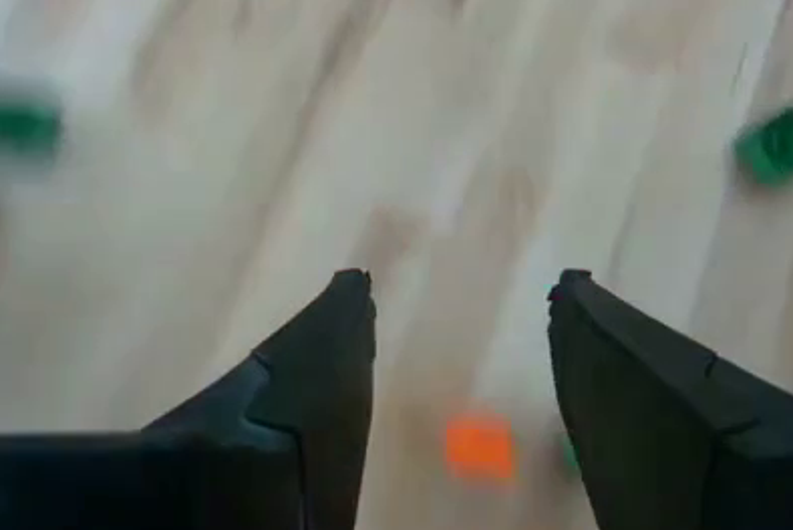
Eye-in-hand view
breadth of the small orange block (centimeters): 3.3
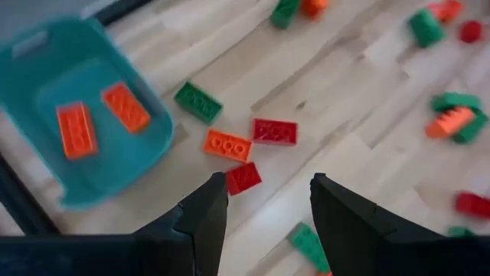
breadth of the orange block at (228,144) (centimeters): 3.3
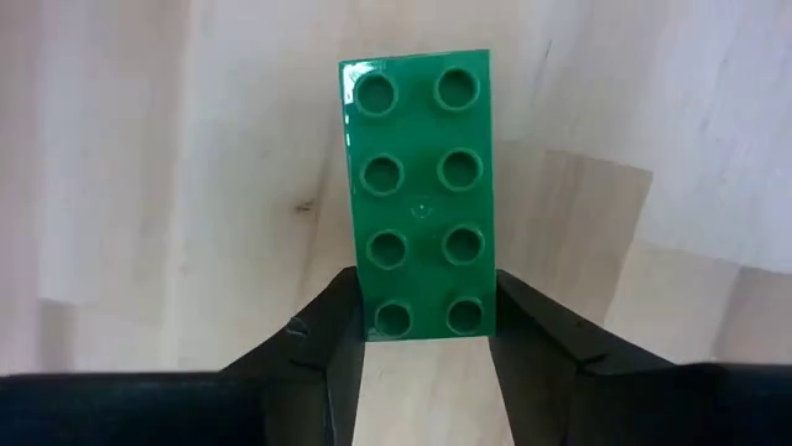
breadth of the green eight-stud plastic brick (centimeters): 2.9
